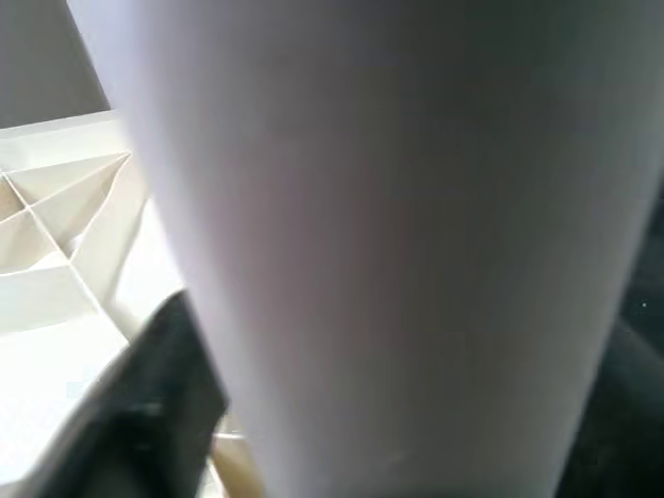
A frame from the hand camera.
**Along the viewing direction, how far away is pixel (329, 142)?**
Roughly 46mm

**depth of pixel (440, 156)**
Roughly 46mm

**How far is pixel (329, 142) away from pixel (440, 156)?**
Roughly 12mm

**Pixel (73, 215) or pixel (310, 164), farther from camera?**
Pixel (73, 215)

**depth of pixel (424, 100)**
Roughly 44mm

